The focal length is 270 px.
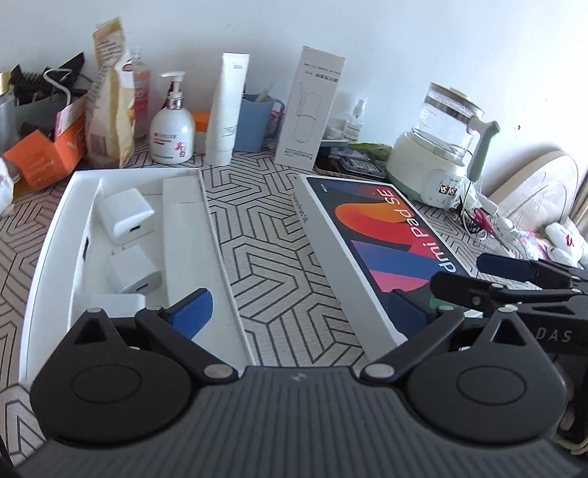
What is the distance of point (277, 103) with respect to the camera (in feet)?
1.54

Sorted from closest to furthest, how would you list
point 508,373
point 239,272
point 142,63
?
point 508,373 < point 239,272 < point 142,63

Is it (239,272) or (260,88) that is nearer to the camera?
(239,272)

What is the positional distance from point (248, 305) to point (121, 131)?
10.59 inches

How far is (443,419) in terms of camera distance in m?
0.04

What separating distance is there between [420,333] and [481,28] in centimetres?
86.0

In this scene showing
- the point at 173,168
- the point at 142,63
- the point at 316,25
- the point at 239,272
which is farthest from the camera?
the point at 316,25

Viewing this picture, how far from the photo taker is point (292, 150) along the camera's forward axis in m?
0.47

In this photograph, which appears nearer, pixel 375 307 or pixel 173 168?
pixel 375 307

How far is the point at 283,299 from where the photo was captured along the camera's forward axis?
10.16 inches

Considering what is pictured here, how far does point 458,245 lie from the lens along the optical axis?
1.425 feet

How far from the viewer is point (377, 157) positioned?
574 mm

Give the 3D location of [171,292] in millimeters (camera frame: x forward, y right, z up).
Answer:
(193, -98, -51)

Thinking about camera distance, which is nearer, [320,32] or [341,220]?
[341,220]

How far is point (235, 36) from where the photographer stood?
40.9cm

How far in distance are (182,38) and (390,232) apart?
0.48m

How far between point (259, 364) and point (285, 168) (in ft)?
1.18

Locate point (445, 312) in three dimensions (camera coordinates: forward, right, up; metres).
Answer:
(0.092, 0.058, -0.033)

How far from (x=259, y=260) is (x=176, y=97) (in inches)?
11.18

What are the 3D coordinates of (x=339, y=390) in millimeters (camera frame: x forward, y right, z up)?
(53, 9, -36)

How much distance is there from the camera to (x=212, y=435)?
3.9cm

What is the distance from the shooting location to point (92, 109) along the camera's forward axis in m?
0.27

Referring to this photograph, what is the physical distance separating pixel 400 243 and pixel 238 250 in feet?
0.62
